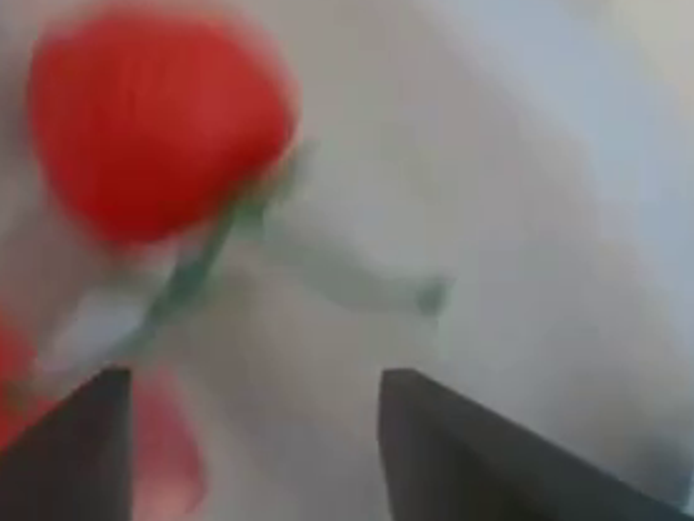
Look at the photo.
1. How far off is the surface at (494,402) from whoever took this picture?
It's roughly 7.4 in from the lens.
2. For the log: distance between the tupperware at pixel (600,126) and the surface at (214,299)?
The distance is about 3.7 in.
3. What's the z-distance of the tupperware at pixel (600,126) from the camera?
7.5 in from the camera.
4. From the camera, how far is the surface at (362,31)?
Approximately 6.4 in.
